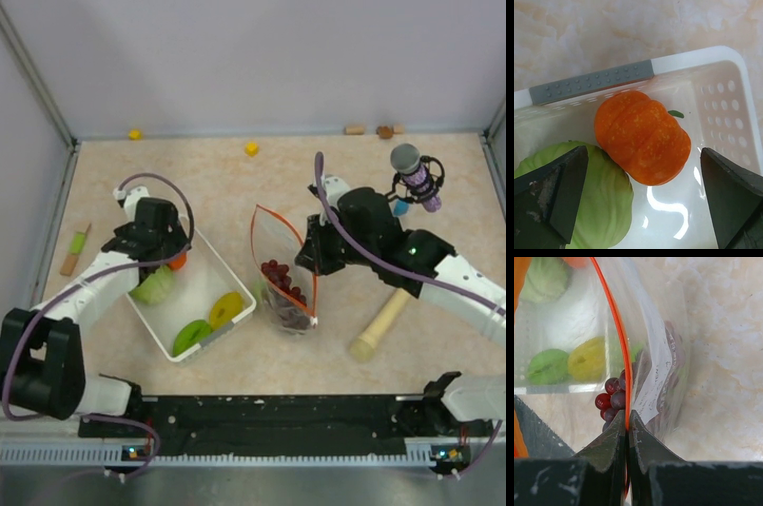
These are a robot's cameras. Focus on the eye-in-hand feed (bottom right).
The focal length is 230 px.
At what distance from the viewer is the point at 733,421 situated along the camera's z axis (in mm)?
315

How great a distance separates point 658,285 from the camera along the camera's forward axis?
0.35 metres

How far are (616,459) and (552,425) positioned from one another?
39.2cm

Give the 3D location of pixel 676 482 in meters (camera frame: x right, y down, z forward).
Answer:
(0.005, 0.014, 0.032)

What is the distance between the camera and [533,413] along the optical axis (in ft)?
1.46

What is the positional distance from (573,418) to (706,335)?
0.870 feet

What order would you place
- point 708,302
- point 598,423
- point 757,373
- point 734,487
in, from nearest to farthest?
point 734,487 → point 757,373 → point 708,302 → point 598,423

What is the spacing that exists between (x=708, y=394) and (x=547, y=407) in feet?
0.96

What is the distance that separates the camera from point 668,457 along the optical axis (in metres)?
0.08

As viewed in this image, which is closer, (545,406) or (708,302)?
(708,302)

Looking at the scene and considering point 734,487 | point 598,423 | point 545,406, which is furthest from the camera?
point 545,406

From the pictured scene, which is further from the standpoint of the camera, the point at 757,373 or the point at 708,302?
the point at 708,302

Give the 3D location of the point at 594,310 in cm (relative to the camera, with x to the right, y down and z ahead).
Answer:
(-7.7, -12.2, 39.3)

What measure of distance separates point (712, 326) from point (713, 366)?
0.06m

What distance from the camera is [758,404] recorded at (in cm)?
30.3

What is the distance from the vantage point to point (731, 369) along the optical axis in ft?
1.04

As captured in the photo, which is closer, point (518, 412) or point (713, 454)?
point (713, 454)

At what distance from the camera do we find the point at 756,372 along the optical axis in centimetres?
30.5

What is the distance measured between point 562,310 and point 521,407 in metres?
0.21

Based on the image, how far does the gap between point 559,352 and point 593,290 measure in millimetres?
123

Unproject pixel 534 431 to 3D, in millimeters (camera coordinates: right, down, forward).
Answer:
(-203, 97, 442)

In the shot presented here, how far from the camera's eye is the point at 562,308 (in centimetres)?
41.8

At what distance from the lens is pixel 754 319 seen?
30.6 centimetres
